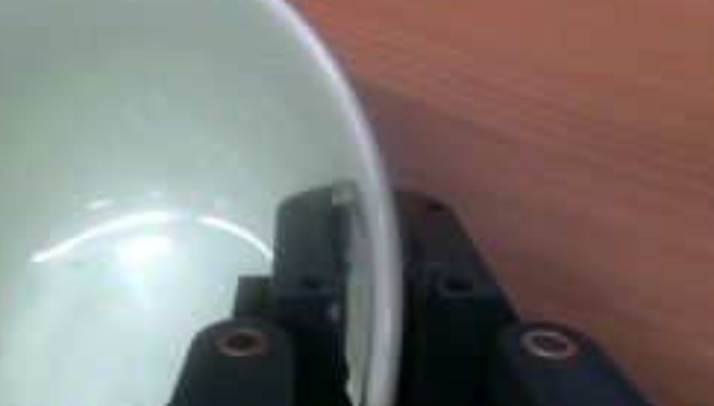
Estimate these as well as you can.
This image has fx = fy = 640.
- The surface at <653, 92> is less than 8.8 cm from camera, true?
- No.
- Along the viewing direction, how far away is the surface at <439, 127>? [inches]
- Around 5.9 in.
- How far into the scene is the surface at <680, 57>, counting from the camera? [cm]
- Around 14.3 cm.
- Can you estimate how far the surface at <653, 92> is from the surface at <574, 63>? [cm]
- Around 1.8 cm.
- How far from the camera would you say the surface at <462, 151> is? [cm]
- Around 14.6 cm.
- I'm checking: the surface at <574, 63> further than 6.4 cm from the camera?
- Yes.
